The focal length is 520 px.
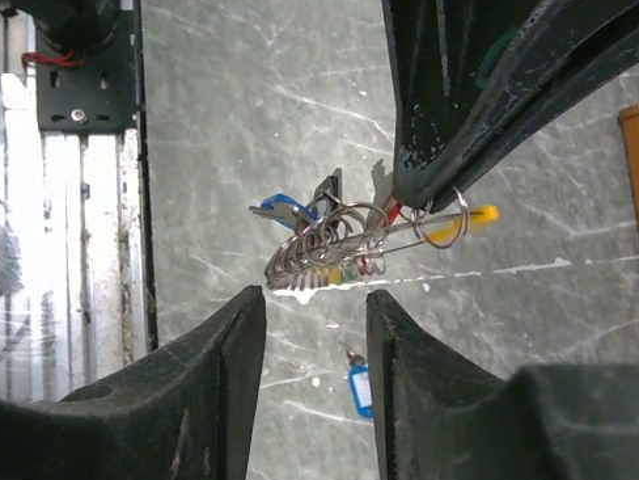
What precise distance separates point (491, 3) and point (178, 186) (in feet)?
1.256

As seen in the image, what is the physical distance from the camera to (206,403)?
0.085 m

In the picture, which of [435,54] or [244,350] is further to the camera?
[435,54]

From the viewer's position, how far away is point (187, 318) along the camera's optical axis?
453 millimetres

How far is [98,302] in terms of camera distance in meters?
0.438

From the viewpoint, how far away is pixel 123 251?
44.8 centimetres

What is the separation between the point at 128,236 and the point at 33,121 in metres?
0.127

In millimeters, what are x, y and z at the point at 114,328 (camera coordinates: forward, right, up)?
(438, -172, -74)

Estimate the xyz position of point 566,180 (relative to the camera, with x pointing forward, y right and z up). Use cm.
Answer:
(56.8, 27.8, 6.7)

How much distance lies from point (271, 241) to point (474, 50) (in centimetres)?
36.4

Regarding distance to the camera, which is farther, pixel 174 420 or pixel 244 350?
pixel 244 350

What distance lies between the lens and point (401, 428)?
0.084 m

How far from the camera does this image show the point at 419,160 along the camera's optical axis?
151mm

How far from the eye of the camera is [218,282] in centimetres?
46.3

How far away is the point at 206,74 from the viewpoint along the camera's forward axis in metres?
0.487

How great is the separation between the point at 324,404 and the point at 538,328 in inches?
9.52

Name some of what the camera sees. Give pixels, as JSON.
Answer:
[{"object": "keyring", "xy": [339, 244]}]

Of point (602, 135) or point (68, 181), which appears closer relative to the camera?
point (68, 181)
